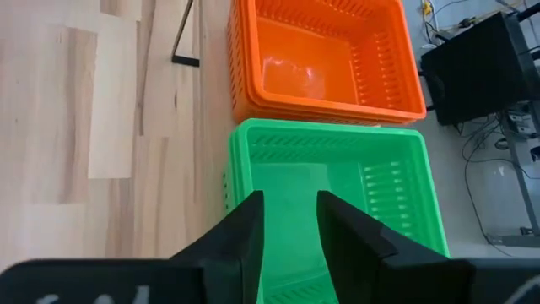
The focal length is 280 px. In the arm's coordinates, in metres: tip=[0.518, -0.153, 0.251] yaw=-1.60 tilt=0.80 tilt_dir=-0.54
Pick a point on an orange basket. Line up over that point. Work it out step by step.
Orange basket: at (323, 66)
Going straight down, the gripper lands at: (182, 229)
Gap right in the picture ≈ 0.187 m
Gap up in the picture ≈ 0.257 m
Picture right, in the arm's axes = (cos(yaw), sin(yaw)) = (cos(-1.60), sin(-1.60)) = (-0.029, -1.000)
Picture up, in the arm's axes = (-sin(yaw), cos(yaw)) = (1.000, -0.029)
Move = gap right · picture right + gap up · picture up = 0.187 · (-0.029, -1.000) + 0.257 · (1.000, -0.029) = (0.252, -0.194) m
Target = tip + move = (0.518, -0.153) + (0.252, -0.194) = (0.770, -0.347) m
Length of the move = √(0.252² + (-0.194)²) = 0.318 m
Lined up before moving (within 0.02 m)? 0.318 ≥ 0.02, so no
